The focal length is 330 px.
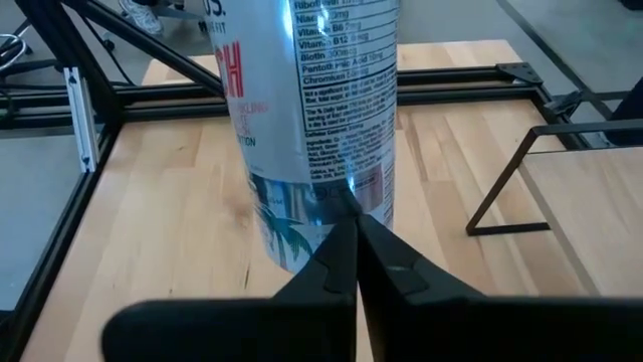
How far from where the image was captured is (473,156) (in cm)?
49.7

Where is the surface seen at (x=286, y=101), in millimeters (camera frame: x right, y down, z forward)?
(-10, -24, 96)

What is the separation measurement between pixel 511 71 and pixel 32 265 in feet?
2.58

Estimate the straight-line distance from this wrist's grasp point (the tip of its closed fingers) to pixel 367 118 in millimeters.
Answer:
39

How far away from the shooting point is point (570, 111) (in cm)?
53.6

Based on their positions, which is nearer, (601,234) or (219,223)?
(601,234)

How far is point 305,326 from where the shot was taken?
0.116 ft

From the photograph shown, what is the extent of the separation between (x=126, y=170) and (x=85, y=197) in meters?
0.06

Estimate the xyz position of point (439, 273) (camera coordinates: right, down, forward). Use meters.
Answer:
(0.025, 0.019, 0.069)

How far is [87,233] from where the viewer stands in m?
0.43

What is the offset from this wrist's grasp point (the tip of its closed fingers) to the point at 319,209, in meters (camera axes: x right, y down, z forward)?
(-0.011, -0.009, 0.005)

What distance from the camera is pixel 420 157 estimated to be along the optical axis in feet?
1.63

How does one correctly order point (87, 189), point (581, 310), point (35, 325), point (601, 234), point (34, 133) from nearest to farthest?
1. point (581, 310)
2. point (601, 234)
3. point (35, 325)
4. point (87, 189)
5. point (34, 133)

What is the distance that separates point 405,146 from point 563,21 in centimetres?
251.6

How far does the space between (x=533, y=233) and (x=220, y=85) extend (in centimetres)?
49.6

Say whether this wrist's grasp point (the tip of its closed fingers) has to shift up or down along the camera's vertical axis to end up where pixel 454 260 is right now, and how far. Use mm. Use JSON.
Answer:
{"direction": "down", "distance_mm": 77}

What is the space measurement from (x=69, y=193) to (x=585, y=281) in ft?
1.96

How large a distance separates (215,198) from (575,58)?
2.36 m

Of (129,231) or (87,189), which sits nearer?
(129,231)

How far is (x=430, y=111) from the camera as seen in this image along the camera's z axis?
1.843ft

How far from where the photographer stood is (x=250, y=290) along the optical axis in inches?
14.82

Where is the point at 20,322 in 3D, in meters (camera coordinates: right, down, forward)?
(-0.327, 0.153, 0.354)

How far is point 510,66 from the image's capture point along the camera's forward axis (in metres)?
0.60

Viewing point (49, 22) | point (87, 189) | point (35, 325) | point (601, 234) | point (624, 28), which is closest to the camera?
point (601, 234)

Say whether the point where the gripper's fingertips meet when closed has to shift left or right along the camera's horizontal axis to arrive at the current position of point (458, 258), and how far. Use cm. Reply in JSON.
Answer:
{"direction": "right", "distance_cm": 15.8}

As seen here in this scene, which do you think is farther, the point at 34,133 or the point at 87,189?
the point at 34,133

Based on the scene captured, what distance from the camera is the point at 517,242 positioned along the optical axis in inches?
16.06
